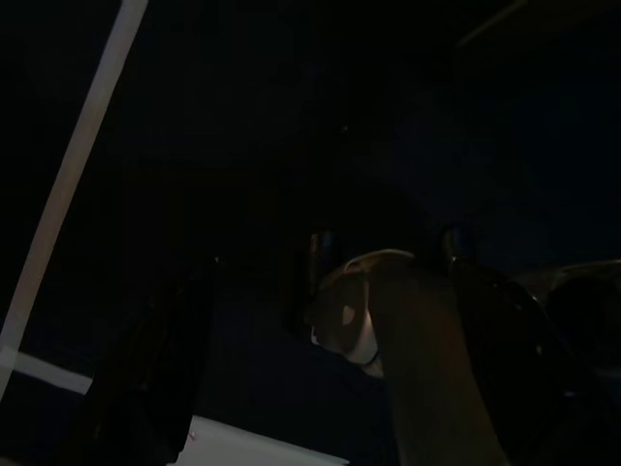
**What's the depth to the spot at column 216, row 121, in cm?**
Approximately 62.7 centimetres.

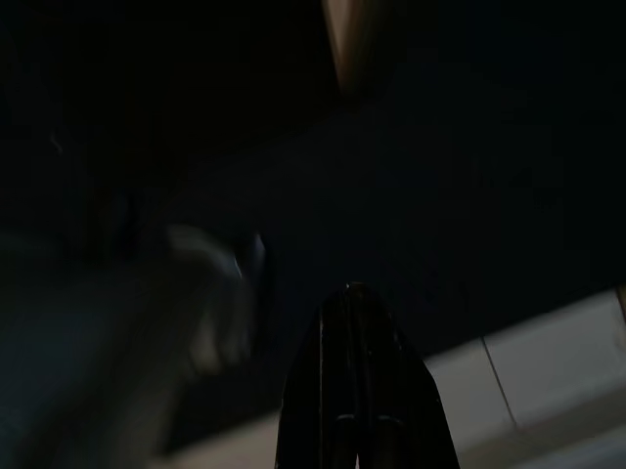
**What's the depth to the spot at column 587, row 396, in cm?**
Approximately 58.0 centimetres.

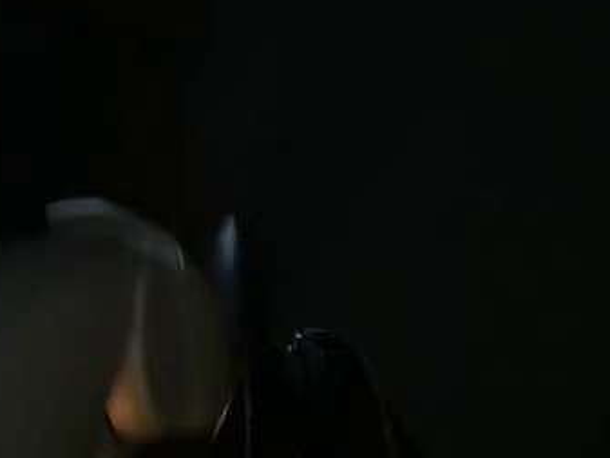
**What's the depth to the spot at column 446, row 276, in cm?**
Approximately 61.6 centimetres.

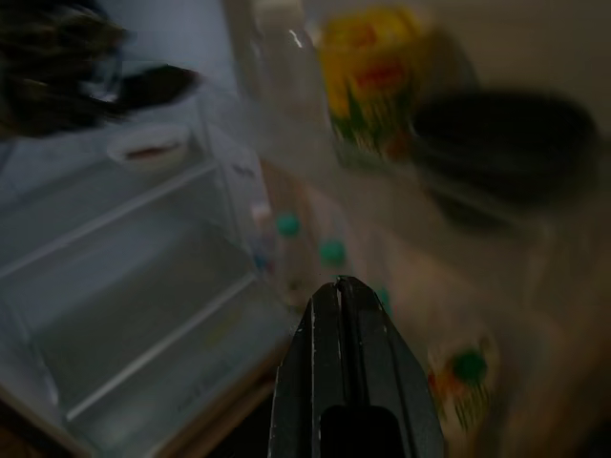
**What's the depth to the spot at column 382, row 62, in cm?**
Approximately 23.4 centimetres.

